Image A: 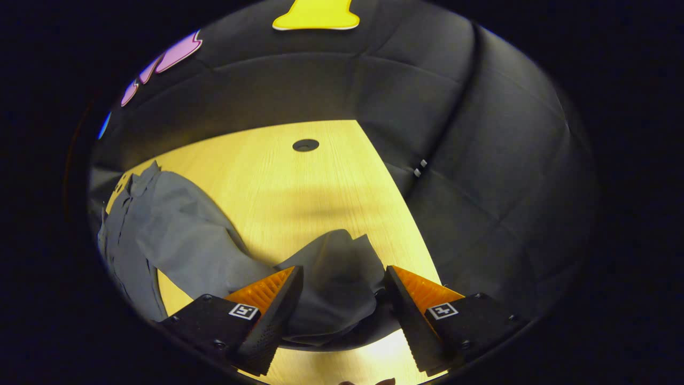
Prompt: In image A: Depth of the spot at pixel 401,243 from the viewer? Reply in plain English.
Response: About 18.1 cm from the camera.

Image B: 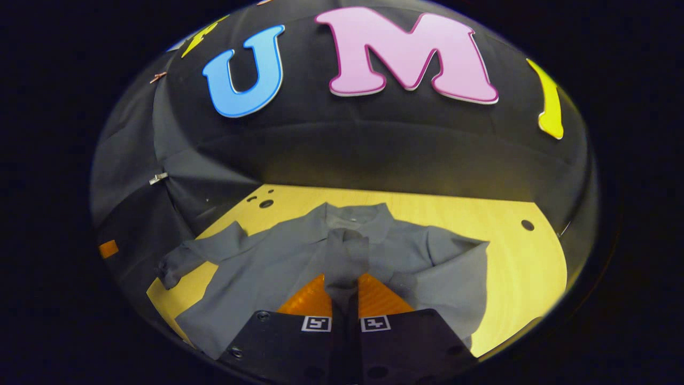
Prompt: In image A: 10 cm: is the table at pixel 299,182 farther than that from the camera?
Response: Yes.

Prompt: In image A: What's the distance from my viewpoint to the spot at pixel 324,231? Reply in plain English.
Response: The depth is 19.0 cm.

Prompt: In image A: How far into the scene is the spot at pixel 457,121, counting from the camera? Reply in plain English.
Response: Estimated at 30.2 cm.

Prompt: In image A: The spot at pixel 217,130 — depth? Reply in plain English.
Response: The spot at pixel 217,130 sits about 34.3 cm away.

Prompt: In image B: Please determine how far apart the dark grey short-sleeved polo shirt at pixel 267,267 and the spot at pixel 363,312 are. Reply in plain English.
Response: Close to 29.9 cm.

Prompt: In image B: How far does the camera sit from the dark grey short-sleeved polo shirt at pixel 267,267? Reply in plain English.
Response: 30.2 cm, roughly.

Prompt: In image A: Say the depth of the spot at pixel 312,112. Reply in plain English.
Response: The camera is 37.6 cm from the spot at pixel 312,112.

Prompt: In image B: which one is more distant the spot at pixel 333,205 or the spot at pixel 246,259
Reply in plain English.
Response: Looks like the spot at pixel 333,205.

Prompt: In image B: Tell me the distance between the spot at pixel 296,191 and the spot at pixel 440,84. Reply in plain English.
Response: ~58.5 cm

